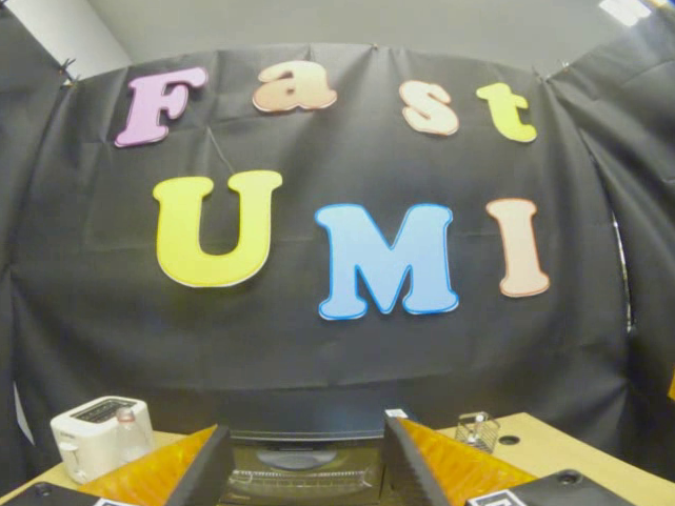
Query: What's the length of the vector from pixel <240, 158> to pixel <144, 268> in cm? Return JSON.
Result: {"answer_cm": 43.3}
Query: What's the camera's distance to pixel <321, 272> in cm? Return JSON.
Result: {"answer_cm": 81.2}
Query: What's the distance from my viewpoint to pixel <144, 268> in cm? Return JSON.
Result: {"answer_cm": 76.3}
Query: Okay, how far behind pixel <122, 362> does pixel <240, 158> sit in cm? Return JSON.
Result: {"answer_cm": 18.5}
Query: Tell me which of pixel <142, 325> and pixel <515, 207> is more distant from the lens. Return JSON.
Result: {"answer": "pixel <515, 207>"}
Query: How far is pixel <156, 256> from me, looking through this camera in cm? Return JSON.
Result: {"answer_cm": 77.5}
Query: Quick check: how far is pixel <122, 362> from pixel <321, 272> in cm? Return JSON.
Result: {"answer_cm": 59.0}
